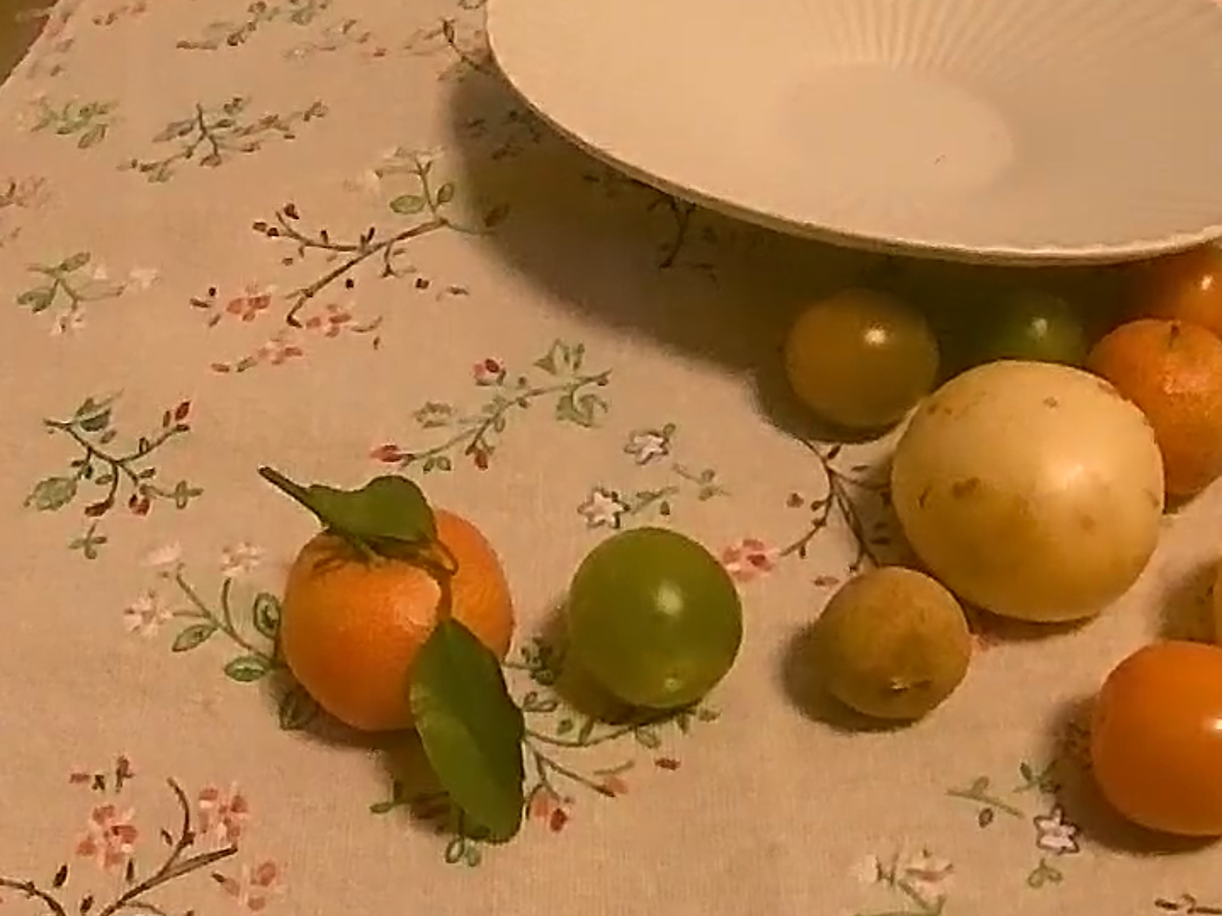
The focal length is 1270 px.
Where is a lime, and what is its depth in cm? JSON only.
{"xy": [653, 619], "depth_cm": 20.4}
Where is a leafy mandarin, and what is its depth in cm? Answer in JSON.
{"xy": [395, 619], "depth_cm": 19.5}
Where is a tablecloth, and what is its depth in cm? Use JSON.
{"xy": [94, 439], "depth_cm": 25.7}
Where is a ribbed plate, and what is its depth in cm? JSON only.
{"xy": [894, 82], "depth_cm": 33.2}
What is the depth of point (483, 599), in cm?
20.1
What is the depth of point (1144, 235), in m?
0.239
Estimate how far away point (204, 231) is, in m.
0.297
